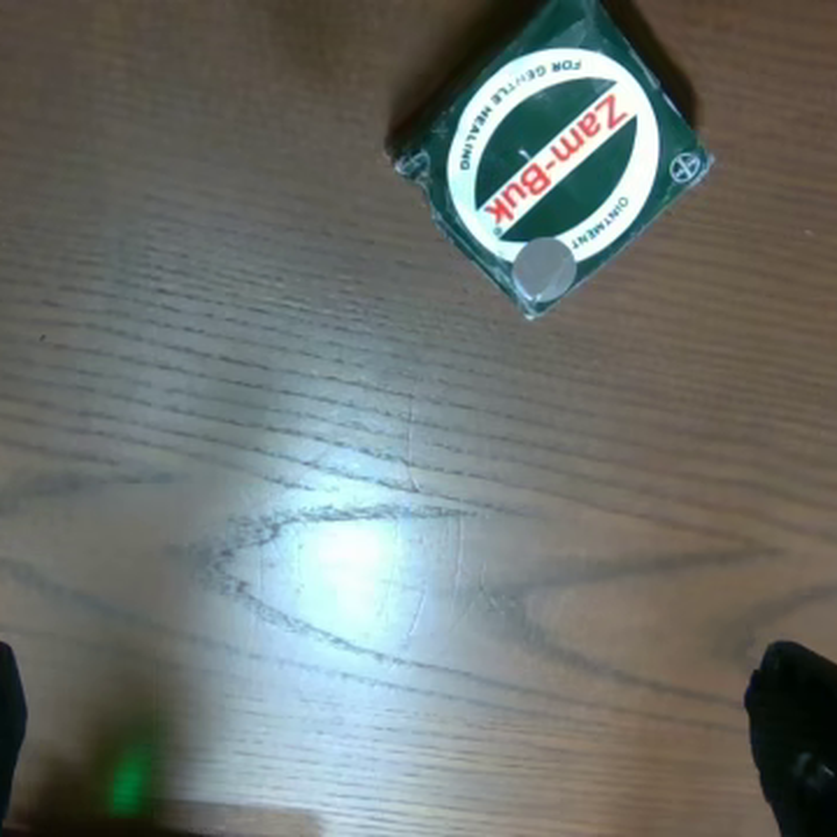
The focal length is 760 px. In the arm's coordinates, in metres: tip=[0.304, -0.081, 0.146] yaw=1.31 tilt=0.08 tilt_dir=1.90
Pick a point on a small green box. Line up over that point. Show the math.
Small green box: at (552, 154)
Going straight down, the gripper lands at: (347, 325)
Offset right in the image ≈ 0.054 m
Offset up in the image ≈ 0.055 m
Image right, in the arm's axes = (cos(yaw), sin(yaw)) = (cos(1.31), sin(1.31)) = (0.258, 0.966)
Image up, in the arm's axes = (-sin(yaw), cos(yaw)) = (-0.966, 0.258)
Move = offset right × image right + offset up × image up = 0.054 × (0.258, 0.966) + 0.055 × (-0.966, 0.258) = (-0.039, 0.066) m
New position = tip + move = (0.304, -0.081) + (-0.039, 0.066) = (0.265, -0.015) m
Length of the move = √((-0.039)² + 0.066²) = 0.077 m
Lined up already (within 0.02 m)? 0.077 ≥ 0.02, so no
